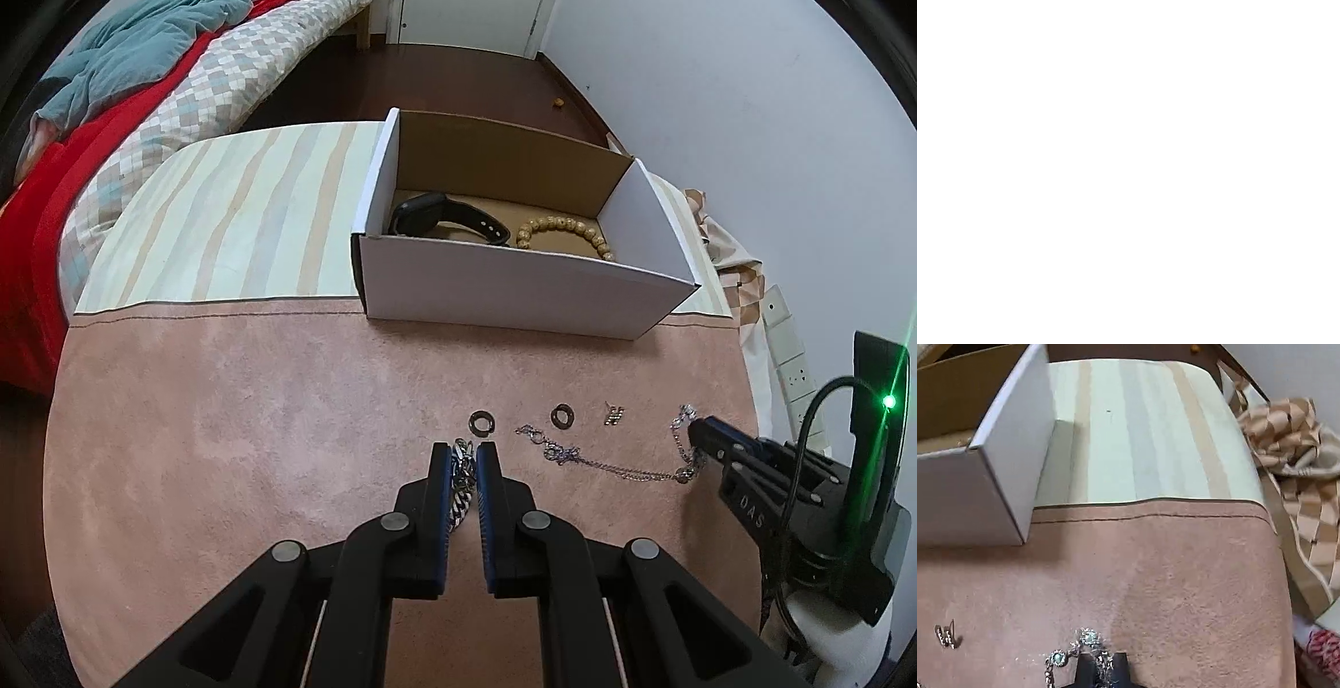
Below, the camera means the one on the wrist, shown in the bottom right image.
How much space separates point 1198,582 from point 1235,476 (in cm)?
8.2

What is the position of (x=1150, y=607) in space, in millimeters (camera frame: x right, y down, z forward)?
(10, 42, 134)

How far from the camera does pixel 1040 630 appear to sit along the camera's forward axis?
12.6 centimetres

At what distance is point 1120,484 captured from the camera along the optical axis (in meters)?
0.180

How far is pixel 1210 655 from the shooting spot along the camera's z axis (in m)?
0.121

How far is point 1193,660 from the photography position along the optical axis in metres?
0.120

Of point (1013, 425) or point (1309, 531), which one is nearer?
point (1013, 425)

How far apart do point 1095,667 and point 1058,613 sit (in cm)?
3.4

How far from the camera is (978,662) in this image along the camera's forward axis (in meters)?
0.114

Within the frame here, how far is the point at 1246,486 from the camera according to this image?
7.21 inches

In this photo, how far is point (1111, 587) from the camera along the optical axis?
140 mm

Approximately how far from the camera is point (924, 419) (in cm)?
20.2

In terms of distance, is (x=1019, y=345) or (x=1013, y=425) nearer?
(x=1013, y=425)

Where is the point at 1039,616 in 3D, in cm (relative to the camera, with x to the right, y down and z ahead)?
(-4.2, 4.6, 13.0)

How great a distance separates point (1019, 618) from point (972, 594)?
3.1 centimetres

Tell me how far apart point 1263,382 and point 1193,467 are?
1112 mm

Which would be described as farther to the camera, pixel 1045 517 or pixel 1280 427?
pixel 1280 427

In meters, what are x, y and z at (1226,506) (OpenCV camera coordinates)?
(0.058, -0.008, 0.172)

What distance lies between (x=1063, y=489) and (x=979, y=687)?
0.394ft

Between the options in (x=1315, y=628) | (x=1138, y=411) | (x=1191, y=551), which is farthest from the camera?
(x=1315, y=628)

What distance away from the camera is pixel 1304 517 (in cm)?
50.5

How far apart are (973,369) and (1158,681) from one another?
9.00 inches

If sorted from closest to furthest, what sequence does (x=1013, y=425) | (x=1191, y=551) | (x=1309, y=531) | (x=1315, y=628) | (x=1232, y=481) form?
(x=1013, y=425) < (x=1191, y=551) < (x=1232, y=481) < (x=1315, y=628) < (x=1309, y=531)
